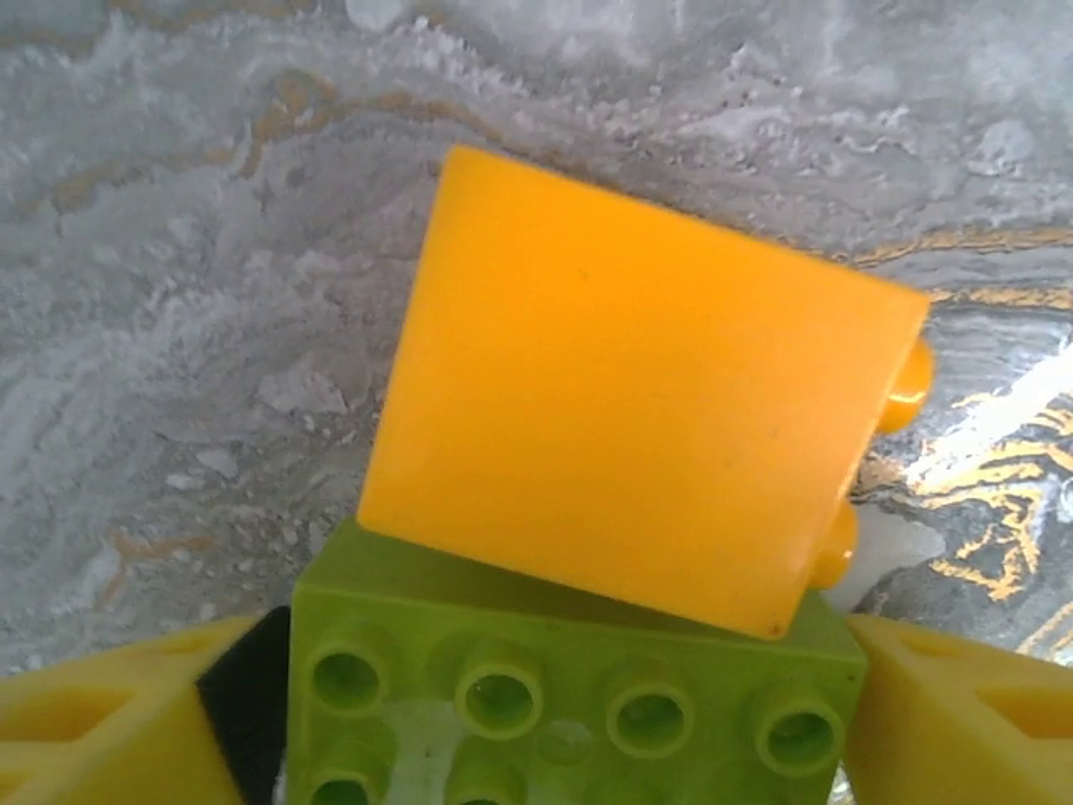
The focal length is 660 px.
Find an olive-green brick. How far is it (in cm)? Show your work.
Position in the image: (572, 671)
Edges: (292, 664), (865, 664)
Span in the image = 865 − 292 = 573 px
Physical span ≈ 5.9 cm
Distance = focal length × physical span / span in the image = 660 × 5.9 / 573 = 6.8 cm
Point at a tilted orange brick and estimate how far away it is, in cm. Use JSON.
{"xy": [629, 438], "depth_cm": 5.2}
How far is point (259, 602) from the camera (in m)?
0.092
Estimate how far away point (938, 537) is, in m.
0.088
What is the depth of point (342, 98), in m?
0.076
